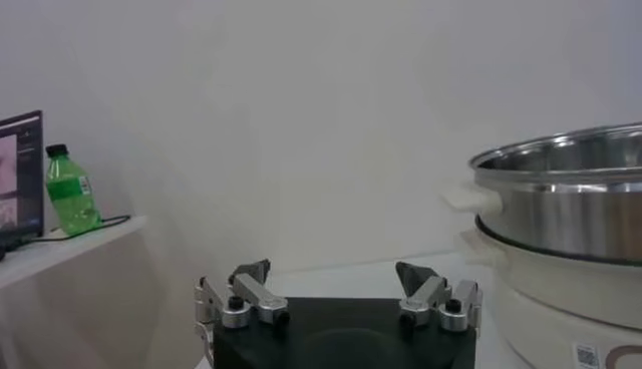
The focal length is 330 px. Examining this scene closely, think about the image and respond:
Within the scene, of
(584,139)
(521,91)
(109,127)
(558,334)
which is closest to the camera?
(558,334)

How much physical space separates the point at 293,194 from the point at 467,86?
1.338ft

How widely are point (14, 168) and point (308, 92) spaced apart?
624mm

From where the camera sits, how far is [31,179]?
0.655m

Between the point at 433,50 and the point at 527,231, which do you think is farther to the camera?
the point at 433,50

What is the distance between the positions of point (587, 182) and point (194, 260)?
790 mm

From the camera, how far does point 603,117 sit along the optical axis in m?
0.575

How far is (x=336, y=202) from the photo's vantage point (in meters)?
0.708

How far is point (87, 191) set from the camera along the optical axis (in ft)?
2.016

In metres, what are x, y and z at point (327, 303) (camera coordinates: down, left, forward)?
(0.060, -0.003, 0.170)

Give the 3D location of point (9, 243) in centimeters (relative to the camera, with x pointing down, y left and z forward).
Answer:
(10.3, 56.7, 59.2)

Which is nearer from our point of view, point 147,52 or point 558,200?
point 558,200

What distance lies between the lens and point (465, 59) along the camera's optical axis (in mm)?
605

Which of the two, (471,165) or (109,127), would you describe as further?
(109,127)

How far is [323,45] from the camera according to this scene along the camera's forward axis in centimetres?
65.4

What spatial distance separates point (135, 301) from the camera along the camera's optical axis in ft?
2.912

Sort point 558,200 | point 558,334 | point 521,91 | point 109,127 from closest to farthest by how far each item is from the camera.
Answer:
point 558,200 → point 558,334 → point 521,91 → point 109,127

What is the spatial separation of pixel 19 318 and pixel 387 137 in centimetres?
122.7

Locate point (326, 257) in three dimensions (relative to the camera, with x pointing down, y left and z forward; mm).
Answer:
(158, -9, 735)

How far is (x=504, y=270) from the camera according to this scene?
0.345 m

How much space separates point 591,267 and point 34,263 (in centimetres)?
66.9

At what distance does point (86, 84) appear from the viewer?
0.788m

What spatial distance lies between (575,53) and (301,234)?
2.017ft
